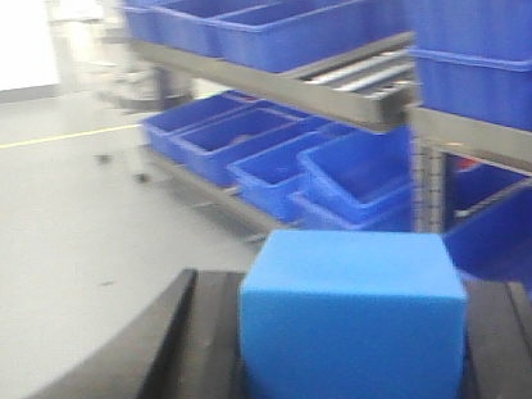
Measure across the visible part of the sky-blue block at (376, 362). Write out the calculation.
Real size ≈ 3.1 cm
Edge pixels: (244, 358), (462, 365)
Size in the image = sqrt((462 - 244)^2 + (365 - 358)^2) = 218 px
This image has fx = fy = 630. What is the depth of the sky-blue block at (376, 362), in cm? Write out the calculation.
Distance = focal length * real size / size in the image = 630 * 3.1 / 218 = 9.0 cm
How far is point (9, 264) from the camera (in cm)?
256.8
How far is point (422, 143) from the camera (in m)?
1.50
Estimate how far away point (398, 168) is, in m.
2.11
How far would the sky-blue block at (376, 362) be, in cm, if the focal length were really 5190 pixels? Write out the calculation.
Distance = focal length * real size / size in the image = 5190 * 3.1 / 218 = 73.8 cm
